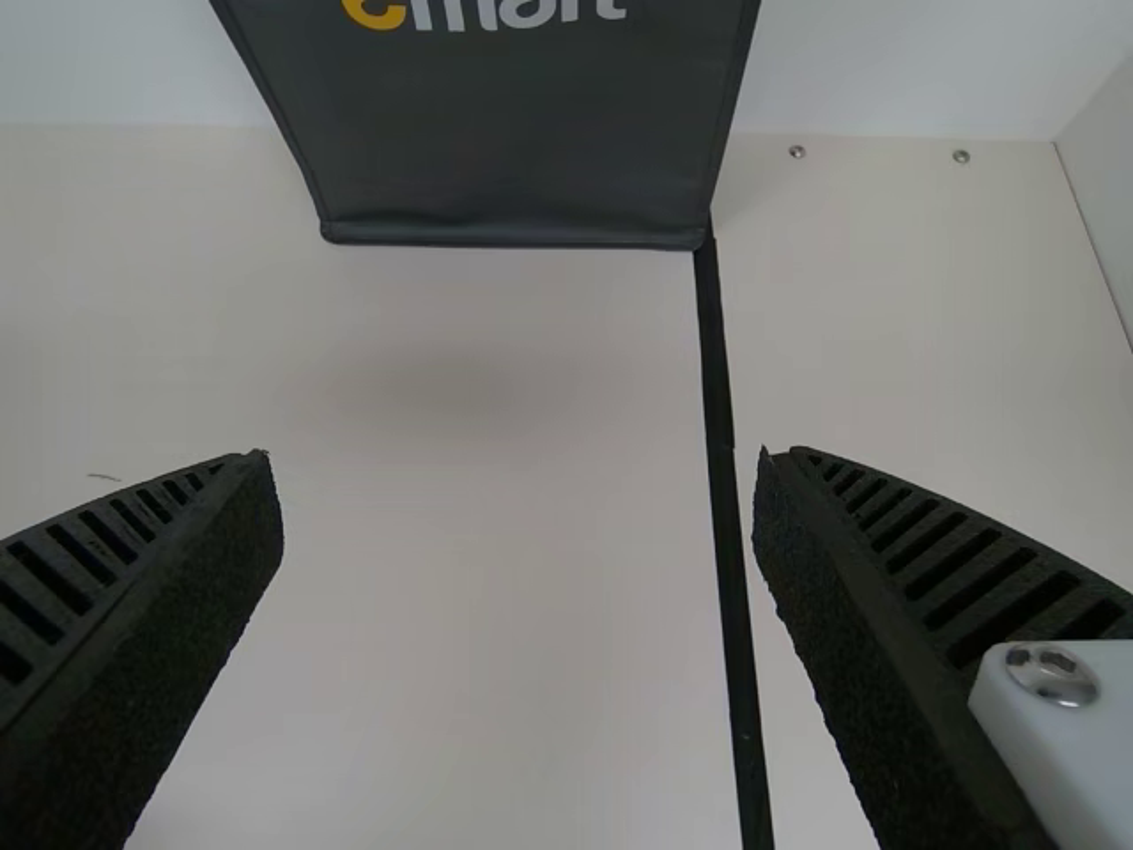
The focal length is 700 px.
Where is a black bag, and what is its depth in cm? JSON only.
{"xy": [447, 123], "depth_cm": 43.3}
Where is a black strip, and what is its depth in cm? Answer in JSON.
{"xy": [714, 349], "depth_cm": 50.1}
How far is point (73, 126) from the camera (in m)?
0.583
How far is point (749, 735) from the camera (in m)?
0.394
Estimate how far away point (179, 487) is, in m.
0.097
